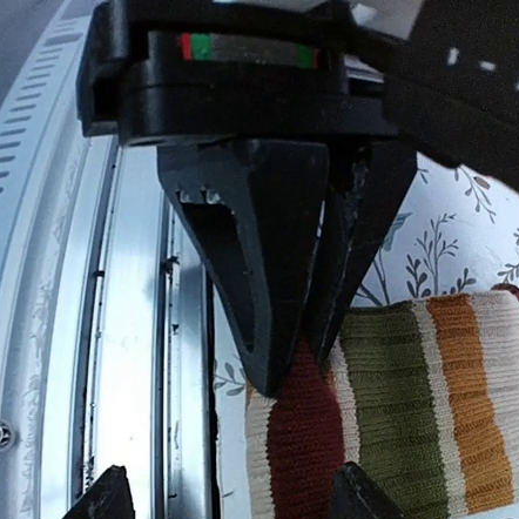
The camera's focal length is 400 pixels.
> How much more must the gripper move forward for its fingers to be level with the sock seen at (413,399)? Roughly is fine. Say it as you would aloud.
three centimetres
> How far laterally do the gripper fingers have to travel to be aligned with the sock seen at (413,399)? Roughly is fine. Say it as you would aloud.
right: six centimetres
